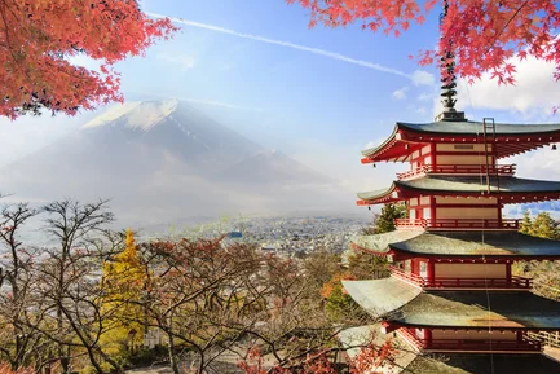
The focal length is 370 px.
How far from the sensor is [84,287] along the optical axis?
7.81 m

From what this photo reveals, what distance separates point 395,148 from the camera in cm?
982

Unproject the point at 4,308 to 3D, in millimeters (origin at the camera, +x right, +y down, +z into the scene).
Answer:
(-6126, 2708, 7760)

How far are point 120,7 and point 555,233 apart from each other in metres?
26.1

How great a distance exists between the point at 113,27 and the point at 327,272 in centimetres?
2201

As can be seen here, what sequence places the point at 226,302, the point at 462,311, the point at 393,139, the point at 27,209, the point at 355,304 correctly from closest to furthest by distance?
1. the point at 462,311
2. the point at 393,139
3. the point at 27,209
4. the point at 355,304
5. the point at 226,302

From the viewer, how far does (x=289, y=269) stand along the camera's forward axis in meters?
20.9

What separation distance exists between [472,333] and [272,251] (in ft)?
54.4

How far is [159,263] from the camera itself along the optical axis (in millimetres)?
15445

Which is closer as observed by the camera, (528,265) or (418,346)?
(418,346)

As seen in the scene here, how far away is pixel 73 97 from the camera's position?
3.86 metres

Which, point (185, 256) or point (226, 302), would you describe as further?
point (226, 302)

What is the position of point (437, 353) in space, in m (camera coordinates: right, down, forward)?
(3.04, 3.27, 7.50)

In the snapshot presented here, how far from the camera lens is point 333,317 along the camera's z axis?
50.1 ft

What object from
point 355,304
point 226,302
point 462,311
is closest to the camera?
point 462,311

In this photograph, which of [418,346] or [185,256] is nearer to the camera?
[418,346]

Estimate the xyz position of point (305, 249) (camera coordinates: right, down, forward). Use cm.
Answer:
(244, 622, 3732)

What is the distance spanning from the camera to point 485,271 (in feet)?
25.9

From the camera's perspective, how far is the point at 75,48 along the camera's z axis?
408cm

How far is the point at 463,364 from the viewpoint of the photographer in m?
7.33

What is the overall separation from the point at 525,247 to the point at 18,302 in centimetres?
1014

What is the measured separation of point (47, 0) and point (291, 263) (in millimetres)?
21228

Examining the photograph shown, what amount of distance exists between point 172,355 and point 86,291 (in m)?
2.76
